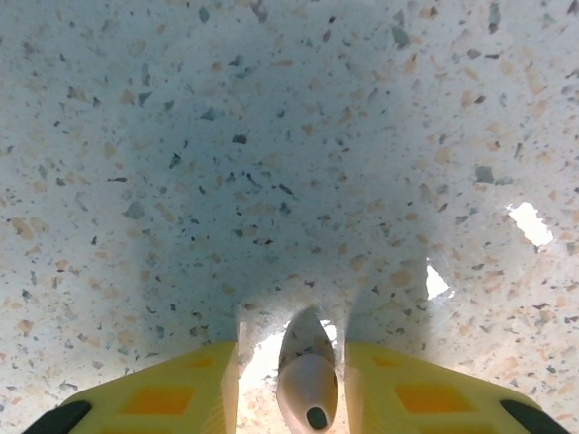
**Question:** Could you estimate how far pixel (x=543, y=296) is from the camera? Answer in cm. Round it. Say it as you would aloud.
**Answer:** Nine centimetres

**Question:** Could you estimate how far pixel (x=159, y=41) is from the camera? Answer in cm. Round it. Say it as you would aloud.
**Answer:** Seven centimetres

**Question:** Could you estimate how far pixel (x=370, y=355) is from the camera? Answer in cm. Round it. Say it as you would aloud.
**Answer:** Eight centimetres

**Question:** Could you estimate how far pixel (x=101, y=321) is from the camera? Answer in cm. Round it. Say it as you would aloud.
**Answer:** Nine centimetres

**Question:** Could you estimate how far pixel (x=542, y=292) is from the camera? Answer in cm. Round it. Say it as you would aloud.
**Answer:** Nine centimetres

